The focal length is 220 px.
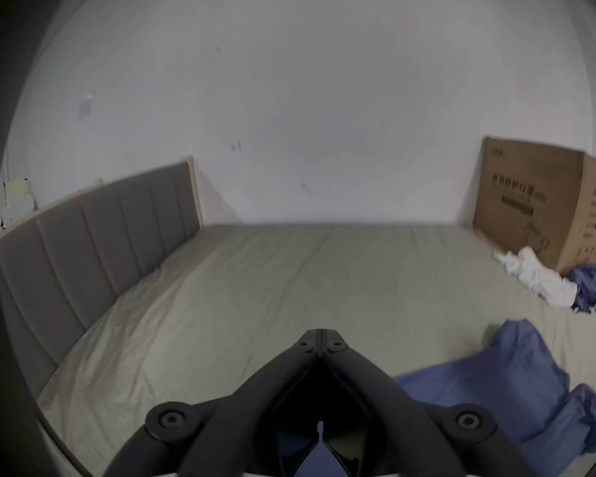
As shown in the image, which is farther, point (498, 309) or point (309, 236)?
point (309, 236)

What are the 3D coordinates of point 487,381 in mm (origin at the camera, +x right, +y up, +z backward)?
(339, -270, -231)

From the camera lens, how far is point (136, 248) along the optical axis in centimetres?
65.5

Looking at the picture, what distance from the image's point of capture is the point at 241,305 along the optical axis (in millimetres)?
526

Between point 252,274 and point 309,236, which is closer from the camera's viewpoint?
point 252,274

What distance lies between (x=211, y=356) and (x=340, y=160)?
891 mm

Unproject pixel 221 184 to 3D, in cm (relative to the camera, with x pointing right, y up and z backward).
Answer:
(-40.1, 27.7, -106.0)

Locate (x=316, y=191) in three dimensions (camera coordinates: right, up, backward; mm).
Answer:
(86, 225, -1007)

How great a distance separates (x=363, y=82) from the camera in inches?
30.07

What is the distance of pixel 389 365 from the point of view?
33.4 cm

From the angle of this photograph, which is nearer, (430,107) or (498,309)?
(498,309)

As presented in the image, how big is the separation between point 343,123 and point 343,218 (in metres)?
0.454

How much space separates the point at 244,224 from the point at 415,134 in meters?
0.944

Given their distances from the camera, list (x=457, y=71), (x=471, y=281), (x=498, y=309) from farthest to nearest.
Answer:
(x=457, y=71), (x=471, y=281), (x=498, y=309)

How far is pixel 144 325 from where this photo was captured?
0.447m

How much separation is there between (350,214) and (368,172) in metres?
0.220

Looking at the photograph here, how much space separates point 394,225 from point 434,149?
1.400 ft

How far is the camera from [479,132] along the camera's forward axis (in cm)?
73.5

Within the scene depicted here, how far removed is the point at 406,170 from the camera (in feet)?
2.940

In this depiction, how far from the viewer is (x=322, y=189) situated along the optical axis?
1.001 m

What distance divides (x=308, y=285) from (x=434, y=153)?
849 mm

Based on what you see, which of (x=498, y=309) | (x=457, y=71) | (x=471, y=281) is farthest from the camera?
(x=457, y=71)

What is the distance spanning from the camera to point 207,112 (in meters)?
0.910
